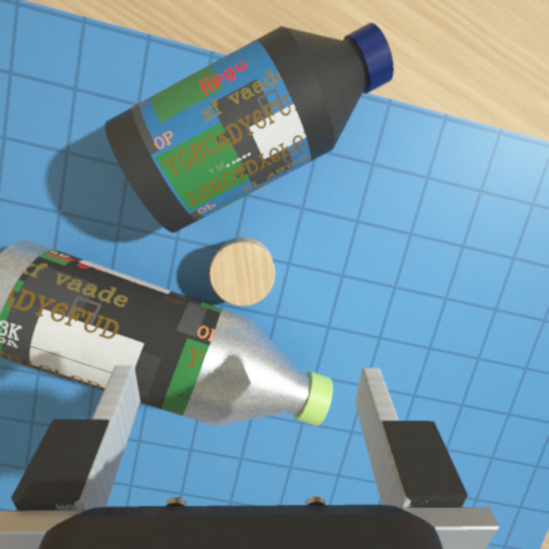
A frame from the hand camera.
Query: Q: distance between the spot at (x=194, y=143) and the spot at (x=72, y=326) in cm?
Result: 10.8 cm
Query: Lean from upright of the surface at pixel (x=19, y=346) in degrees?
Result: 72 degrees
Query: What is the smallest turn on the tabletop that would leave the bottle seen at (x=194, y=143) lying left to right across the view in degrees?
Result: 27 degrees
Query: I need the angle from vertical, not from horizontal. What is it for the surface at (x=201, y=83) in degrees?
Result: 48 degrees
